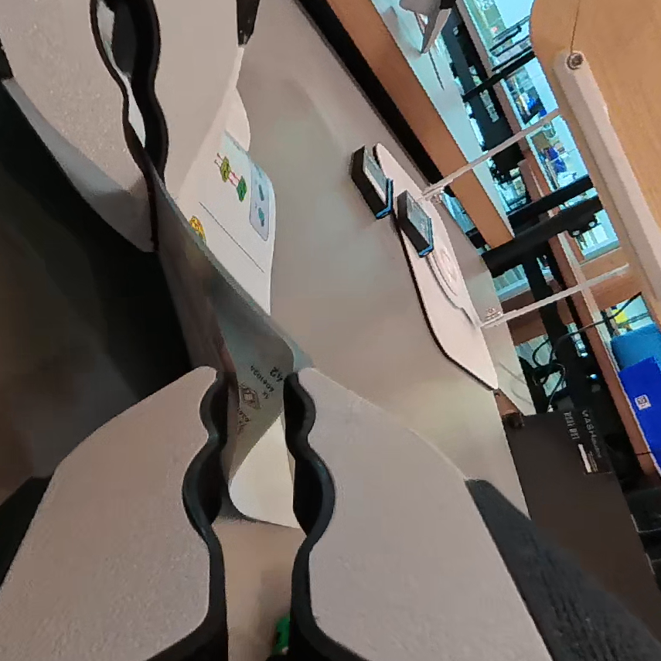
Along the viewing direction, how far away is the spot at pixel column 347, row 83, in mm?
about 632 mm

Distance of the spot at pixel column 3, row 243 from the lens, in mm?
about 170 mm

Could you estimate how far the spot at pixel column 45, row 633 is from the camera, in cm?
about 6.4 cm

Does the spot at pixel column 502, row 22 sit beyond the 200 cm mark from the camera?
yes

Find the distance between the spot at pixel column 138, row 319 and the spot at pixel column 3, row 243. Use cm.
about 5.0 cm

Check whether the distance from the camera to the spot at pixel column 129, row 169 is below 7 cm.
no

